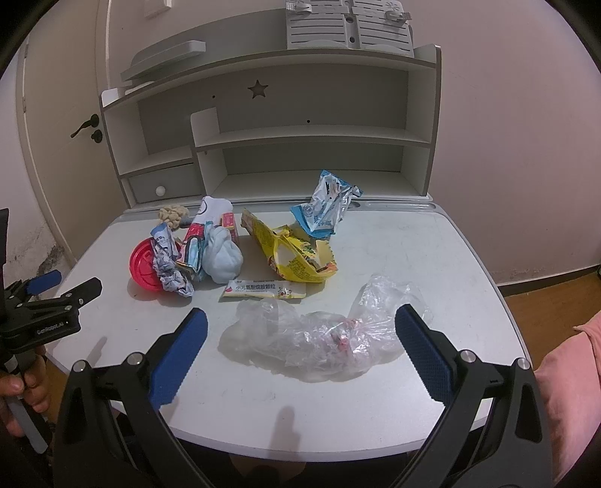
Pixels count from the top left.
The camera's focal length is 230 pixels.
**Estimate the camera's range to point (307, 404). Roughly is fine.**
7 in

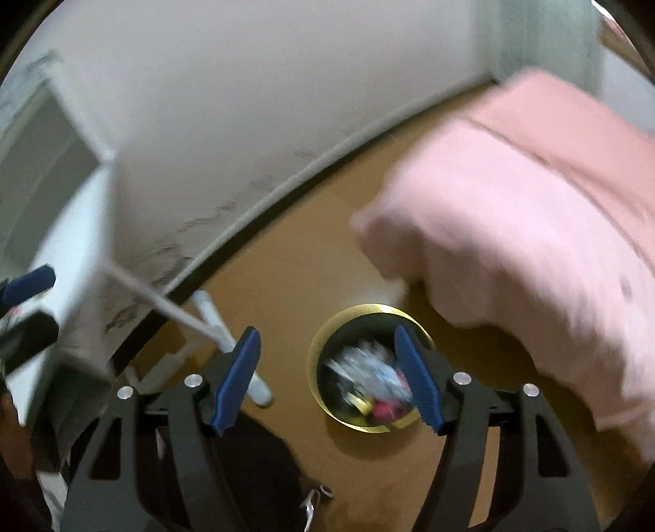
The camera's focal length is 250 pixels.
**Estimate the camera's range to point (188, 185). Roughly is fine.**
27 in

